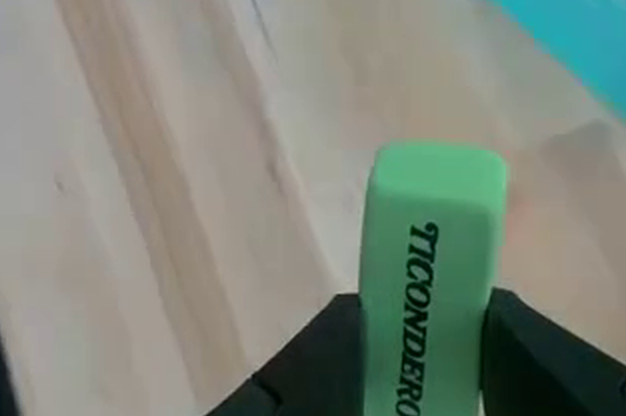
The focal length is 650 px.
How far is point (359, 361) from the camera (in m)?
0.089
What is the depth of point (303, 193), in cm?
28.2
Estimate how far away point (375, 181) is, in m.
0.097
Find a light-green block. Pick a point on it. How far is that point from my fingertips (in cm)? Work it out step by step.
Where the fingertips would meet: at (432, 328), depth ≈ 10.9 cm
Light-green block: at (423, 343), depth ≈ 9.9 cm
Forward = object depth - fingertip depth = 9.9 - 10.9 = -1.0 cm
Right of the fingertips ≈ -0.2 cm
Down from the fingertips ≈ 0.0 cm
Total distance = √(forward² + right² + down²) = √((-1.0)² + (-0.2)² + 0.0²) = 1.0 cm
